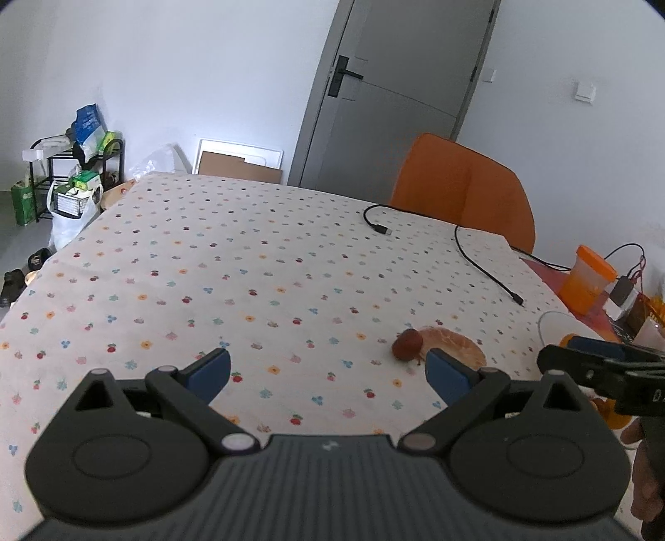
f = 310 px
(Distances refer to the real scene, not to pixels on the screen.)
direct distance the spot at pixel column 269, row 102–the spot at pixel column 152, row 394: 168.5 cm
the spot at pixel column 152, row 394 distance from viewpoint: 7.8 cm
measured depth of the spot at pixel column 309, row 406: 18.5 cm
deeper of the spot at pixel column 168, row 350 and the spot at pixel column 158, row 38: the spot at pixel column 158, row 38
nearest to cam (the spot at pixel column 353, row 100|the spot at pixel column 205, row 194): the spot at pixel column 205, row 194
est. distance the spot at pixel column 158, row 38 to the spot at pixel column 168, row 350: 179.5 cm
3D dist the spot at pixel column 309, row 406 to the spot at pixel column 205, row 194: 33.3 cm
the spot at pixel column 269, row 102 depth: 143.3 cm
